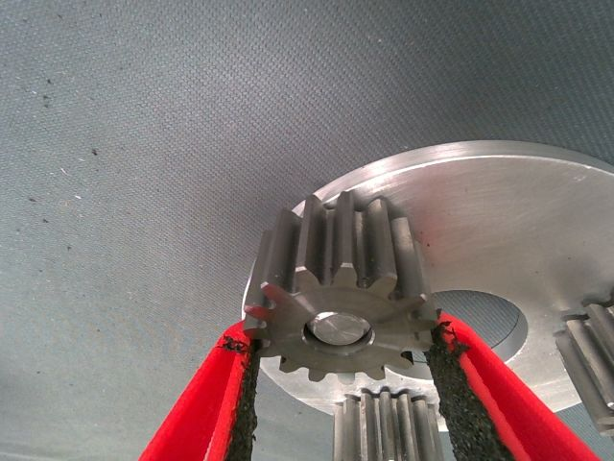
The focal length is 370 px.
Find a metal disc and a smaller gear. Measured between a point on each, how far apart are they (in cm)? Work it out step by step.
Metal disc: pixel (510, 216), depth ≈ 9.1 cm
Smaller gear: pixel (338, 303), depth ≈ 7.8 cm
Offset across the image ≈ 4.8 cm
Depth offset = 9.1 - 7.8 = 1.3 cm
Distance = √(offset across the image² + depth offset²) = √(4.8² + 1.3²) = 5.0 cm
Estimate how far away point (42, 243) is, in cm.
12.1
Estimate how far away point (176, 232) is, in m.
0.114
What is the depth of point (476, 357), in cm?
7.3
